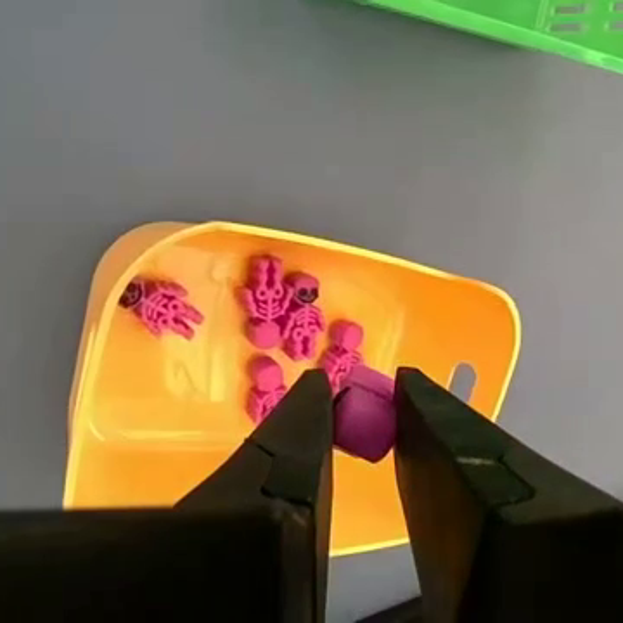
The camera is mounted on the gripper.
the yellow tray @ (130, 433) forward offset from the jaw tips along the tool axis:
7.9cm
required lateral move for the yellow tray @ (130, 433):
left
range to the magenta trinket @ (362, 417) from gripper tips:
1.3cm
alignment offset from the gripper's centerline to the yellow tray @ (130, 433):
left 7.5cm and down 5.8cm
